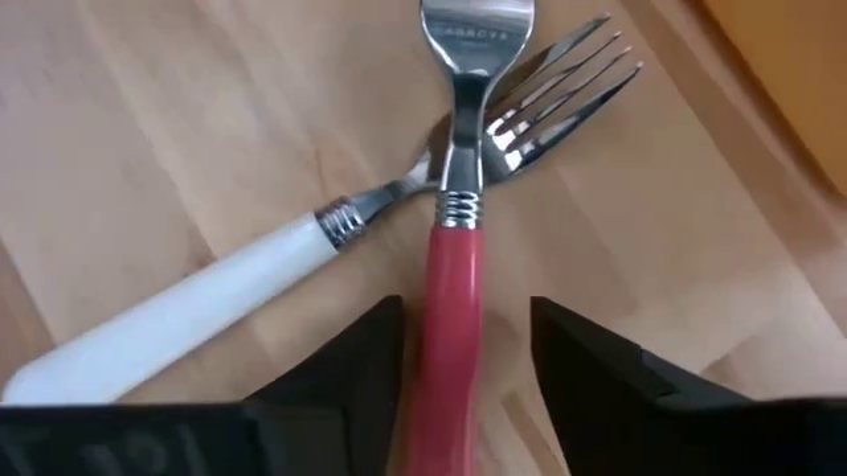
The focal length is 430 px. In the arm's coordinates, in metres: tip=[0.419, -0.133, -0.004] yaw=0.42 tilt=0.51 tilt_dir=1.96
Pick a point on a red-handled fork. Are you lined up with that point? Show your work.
Red-handled fork: at (453, 283)
Where the gripper would land: (473, 311)
Offset right in the image ≈ -0.006 m
Offset up in the image ≈ 0.007 m
Image right, in the arm's axes = (cos(yaw), sin(yaw)) = (cos(0.42), sin(0.42)) = (0.913, 0.408)
Image up, in the arm's axes = (-sin(yaw), cos(yaw)) = (-0.408, 0.913)
Move = offset right × image right + offset up × image up = -0.006 × (0.913, 0.408) + 0.007 × (-0.408, 0.913) = (-0.008, 0.004) m
Target = tip + move = (0.419, -0.133) + (-0.008, 0.004) = (0.411, -0.129) m
Length of the move = √((-0.008)² + 0.004²) = 0.009 m
Lined up (within 0.02 m)? 0.009 < 0.02, so yes
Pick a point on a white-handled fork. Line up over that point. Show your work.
White-handled fork: at (200, 311)
Where the gripper would land: (473, 311)
Offset right in the image ≈ -0.064 m
Offset up in the image ≈ 0.000 m
Image right, in the arm's axes = (cos(yaw), sin(yaw)) = (cos(0.42), sin(0.42)) = (0.913, 0.408)
Image up, in the arm's axes = (-sin(yaw), cos(yaw)) = (-0.408, 0.913)
Move = offset right × image right + offset up × image up = -0.064 × (0.913, 0.408) + 0.000 × (-0.408, 0.913) = (-0.058, -0.026) m
Target = tip + move = (0.419, -0.133) + (-0.058, -0.026) = (0.361, -0.159) m
Length of the move = √((-0.058)² + (-0.026)²) = 0.064 m
Already lined up (within 0.02 m)? 0.064 ≥ 0.02, so no
